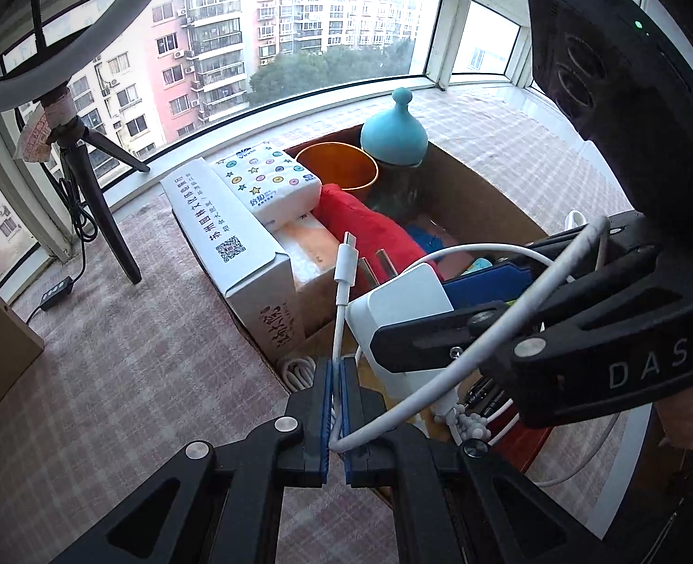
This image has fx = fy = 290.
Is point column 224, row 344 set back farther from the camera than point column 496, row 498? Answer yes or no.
yes
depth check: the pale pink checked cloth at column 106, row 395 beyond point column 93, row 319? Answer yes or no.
no
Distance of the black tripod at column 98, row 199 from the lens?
19.3 centimeters or so.
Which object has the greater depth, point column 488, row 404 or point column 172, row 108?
I'd go with point column 172, row 108.
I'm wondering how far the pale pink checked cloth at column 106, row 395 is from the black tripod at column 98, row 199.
I get 18.8 centimeters.
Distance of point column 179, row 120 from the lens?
The camera is 32.9 centimeters from point column 179, row 120.
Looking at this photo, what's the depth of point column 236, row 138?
Approximately 38.5 centimeters.
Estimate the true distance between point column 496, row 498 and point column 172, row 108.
It's about 49.1 centimeters.
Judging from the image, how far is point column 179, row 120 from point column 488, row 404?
Close to 52.2 centimeters.
